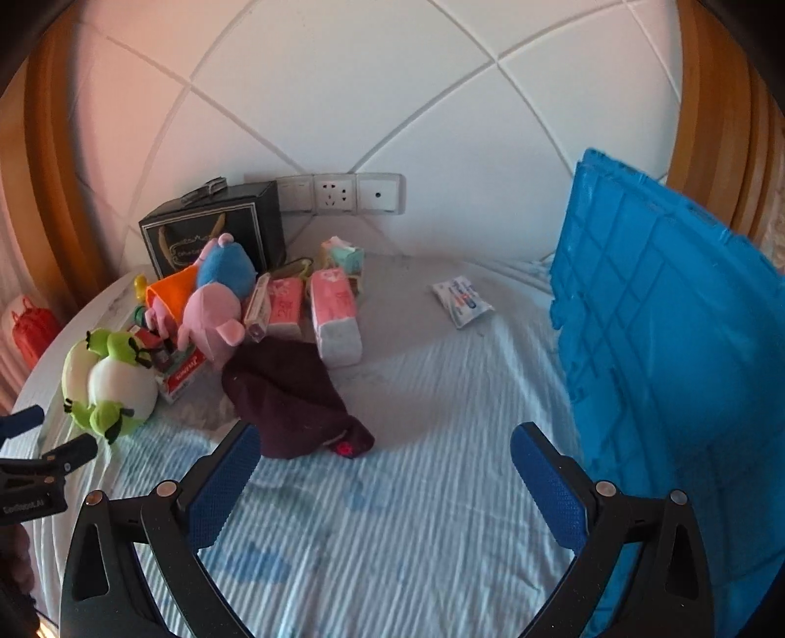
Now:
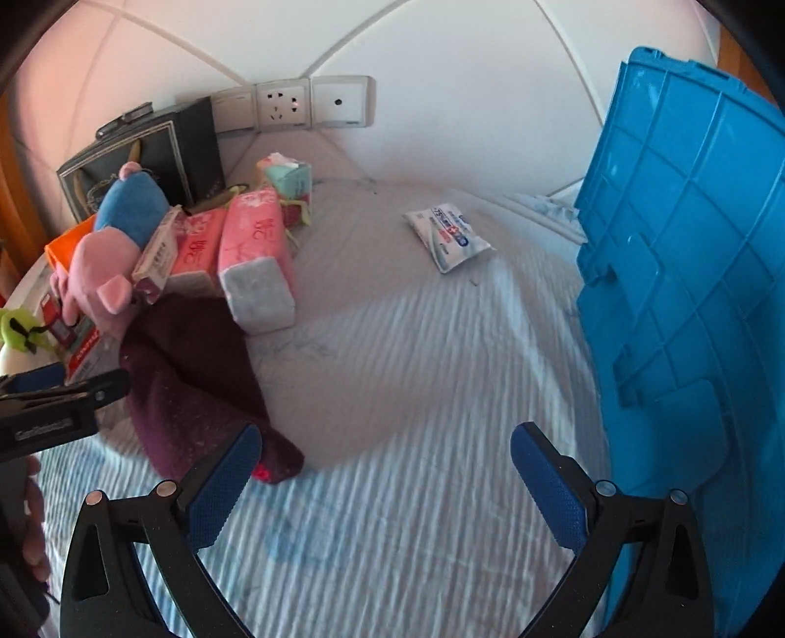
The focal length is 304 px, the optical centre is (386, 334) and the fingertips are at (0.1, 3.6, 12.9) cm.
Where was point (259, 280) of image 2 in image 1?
[343, 332]
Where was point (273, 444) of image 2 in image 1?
[356, 429]
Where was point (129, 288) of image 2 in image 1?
[243, 330]
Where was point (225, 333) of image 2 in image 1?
[314, 366]
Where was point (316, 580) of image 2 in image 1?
[379, 522]
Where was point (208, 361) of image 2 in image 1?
[305, 382]
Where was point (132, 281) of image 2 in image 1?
[244, 325]
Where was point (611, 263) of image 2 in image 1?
[565, 313]
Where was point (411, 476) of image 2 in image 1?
[441, 453]
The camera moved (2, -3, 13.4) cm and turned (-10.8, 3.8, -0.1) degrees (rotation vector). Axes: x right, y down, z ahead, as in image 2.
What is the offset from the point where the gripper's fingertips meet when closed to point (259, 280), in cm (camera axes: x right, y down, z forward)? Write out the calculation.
Same point in image 1: (343, 332)
Lens distortion: too large to triangulate
Depth by eye ≈ 21.0 cm
Right of the camera ≈ -9.4 cm
Down from the camera ≈ -4.0 cm
Offset = (right, down, depth) - fingertips = (-9.4, -4.0, 21.0) - (0.1, 3.6, 12.9) = (-9.5, -7.6, 8.1) cm
Between the fingers? no
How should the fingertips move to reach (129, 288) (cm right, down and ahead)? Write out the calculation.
Same point in image 1: (243, 330)
Lens distortion: too large to triangulate
Depth by eye ≈ 18.1 cm
Right of the camera ≈ -21.2 cm
Down from the camera ≈ -3.8 cm
Offset = (right, down, depth) - fingertips = (-21.2, -3.8, 18.1) - (0.1, 3.6, 12.9) = (-21.3, -7.4, 5.2) cm
Between the fingers? no
